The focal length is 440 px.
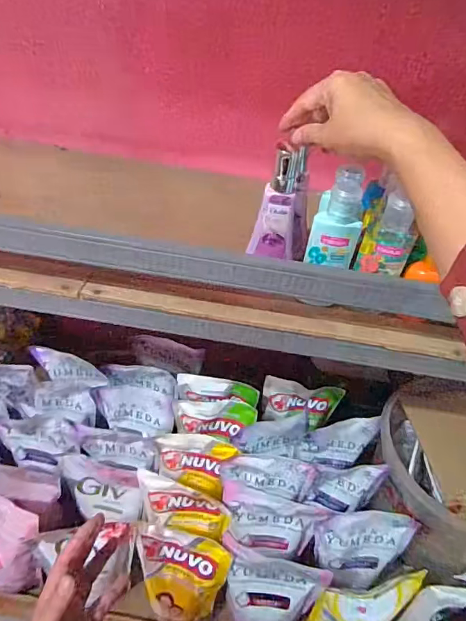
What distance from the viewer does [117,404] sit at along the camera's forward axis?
701 mm

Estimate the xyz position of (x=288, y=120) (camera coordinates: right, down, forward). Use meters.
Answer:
(0.055, -0.186, 0.438)

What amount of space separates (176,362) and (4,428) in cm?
28.3

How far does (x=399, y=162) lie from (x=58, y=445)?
60.1 centimetres

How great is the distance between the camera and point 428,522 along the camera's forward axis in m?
0.598

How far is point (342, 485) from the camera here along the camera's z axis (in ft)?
2.125

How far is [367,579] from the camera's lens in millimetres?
606

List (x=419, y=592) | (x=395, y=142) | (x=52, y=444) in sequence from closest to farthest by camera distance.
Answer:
1. (x=395, y=142)
2. (x=419, y=592)
3. (x=52, y=444)

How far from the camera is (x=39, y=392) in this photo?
68.1 centimetres

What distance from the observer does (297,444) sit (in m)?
0.691

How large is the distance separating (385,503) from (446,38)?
2.148ft

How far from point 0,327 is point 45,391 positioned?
0.199 metres

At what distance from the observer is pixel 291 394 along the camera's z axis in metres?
0.735

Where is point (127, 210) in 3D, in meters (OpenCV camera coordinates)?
(-0.145, -0.138, 0.612)

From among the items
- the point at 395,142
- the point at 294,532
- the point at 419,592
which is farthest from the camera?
the point at 294,532

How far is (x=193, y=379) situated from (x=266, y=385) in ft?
0.394

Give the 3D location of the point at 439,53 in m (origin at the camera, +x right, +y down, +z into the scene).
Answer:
(0.281, -0.350, 0.608)

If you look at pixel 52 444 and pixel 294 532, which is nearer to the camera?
pixel 294 532

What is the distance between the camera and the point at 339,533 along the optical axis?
0.580m

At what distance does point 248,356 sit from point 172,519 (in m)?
0.273

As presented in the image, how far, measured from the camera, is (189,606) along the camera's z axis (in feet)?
1.893

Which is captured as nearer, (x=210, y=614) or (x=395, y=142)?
(x=395, y=142)
